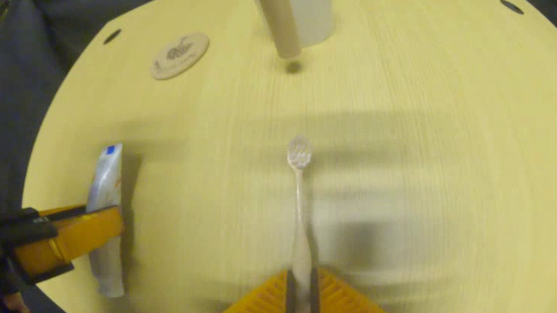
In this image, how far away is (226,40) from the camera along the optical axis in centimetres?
27.4

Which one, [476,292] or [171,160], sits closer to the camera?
[476,292]

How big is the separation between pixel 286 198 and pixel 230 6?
0.346 meters

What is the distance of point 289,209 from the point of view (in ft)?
0.575

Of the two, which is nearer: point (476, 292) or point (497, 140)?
point (476, 292)

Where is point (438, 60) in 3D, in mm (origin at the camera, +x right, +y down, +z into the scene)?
(162, -115, 194)

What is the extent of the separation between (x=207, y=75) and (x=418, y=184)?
0.241 m

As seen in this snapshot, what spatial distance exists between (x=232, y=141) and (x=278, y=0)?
13.6 cm

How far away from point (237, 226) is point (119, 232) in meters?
0.110

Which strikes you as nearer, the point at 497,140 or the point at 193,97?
the point at 497,140

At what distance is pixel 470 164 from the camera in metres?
0.151

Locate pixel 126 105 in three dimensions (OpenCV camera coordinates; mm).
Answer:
(-203, -76, 274)

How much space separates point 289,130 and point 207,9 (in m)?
0.317

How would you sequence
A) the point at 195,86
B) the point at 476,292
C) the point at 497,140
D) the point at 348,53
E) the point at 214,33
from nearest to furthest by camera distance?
1. the point at 476,292
2. the point at 497,140
3. the point at 348,53
4. the point at 195,86
5. the point at 214,33

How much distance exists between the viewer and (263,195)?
7.24 inches

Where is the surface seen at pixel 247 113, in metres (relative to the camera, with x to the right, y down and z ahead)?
(-0.029, -0.044, 0.218)

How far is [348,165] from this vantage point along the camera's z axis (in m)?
0.177

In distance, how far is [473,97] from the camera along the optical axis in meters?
0.170

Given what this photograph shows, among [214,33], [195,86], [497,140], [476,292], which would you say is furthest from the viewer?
[214,33]

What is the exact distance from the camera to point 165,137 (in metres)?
0.231

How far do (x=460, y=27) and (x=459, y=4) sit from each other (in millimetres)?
88

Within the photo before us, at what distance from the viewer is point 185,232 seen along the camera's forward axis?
187 millimetres

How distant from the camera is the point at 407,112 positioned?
7.15 inches
